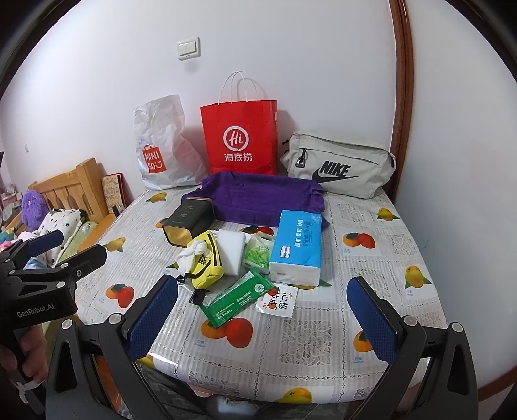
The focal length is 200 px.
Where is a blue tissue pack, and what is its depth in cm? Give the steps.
Pixel: (297, 247)
Opposite edges: (273, 246), (321, 251)
Span in the image = sqrt((321 - 273)^2 + (251 - 246)^2) = 48 px
Actual span: about 8.6 cm
Distance = focal length * actual span / span in the image = 200 * 8.6 / 48 = 35.8 cm
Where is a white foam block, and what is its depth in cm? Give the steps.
Pixel: (231, 247)
Opposite edges: (224, 272), (233, 231)
Span in the image = sqrt((233 - 224)^2 + (272 - 231)^2) = 42 px
Actual span: about 7.7 cm
Distance = focal length * actual span / span in the image = 200 * 7.7 / 42 = 36.7 cm
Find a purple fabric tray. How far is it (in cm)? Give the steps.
Pixel: (258, 200)
Opposite edges: (186, 193), (324, 206)
Span in the image = sqrt((324 - 186)^2 + (206 - 193)^2) = 139 px
Actual span: about 38.1 cm
Distance = focal length * actual span / span in the image = 200 * 38.1 / 139 = 54.8 cm
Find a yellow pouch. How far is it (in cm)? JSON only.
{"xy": [207, 263], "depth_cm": 33.4}
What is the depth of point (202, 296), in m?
0.32
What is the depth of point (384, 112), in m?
0.58
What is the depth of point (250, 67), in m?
0.55
